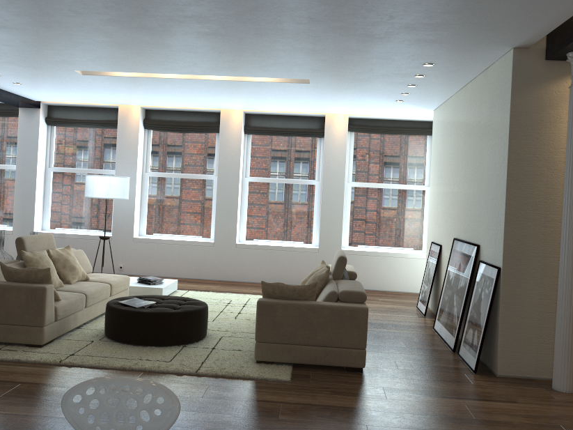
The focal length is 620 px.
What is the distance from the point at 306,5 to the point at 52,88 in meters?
5.91

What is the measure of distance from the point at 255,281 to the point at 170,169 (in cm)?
259

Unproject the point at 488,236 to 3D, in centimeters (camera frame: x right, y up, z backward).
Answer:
(201, -21, -618)

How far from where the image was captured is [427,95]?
828cm

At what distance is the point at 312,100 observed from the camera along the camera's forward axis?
9225mm

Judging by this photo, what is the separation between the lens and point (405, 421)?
14.4ft

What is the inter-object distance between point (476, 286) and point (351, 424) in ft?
8.54

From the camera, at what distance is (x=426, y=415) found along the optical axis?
454 centimetres

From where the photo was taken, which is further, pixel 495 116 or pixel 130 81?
pixel 130 81

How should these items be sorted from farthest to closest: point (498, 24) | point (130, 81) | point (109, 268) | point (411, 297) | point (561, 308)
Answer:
point (109, 268) → point (411, 297) → point (130, 81) → point (561, 308) → point (498, 24)

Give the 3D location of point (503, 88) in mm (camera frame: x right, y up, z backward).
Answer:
(2065, 1203, -5888)

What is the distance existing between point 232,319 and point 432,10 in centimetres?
438

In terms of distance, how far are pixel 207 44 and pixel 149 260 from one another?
5.71 metres

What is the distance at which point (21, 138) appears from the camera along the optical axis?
1102 centimetres

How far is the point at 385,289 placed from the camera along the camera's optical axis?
1072 centimetres

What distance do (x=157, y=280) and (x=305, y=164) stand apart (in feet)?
12.0

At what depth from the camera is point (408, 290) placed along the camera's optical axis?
1070 centimetres

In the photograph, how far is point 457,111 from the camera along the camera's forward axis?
790cm

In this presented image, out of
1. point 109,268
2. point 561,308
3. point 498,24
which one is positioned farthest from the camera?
point 109,268

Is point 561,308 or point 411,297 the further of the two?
point 411,297

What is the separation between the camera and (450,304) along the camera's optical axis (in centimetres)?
709

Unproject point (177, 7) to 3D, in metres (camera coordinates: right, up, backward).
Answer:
(-0.87, 1.66, -4.87)

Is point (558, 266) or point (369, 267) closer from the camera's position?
point (558, 266)
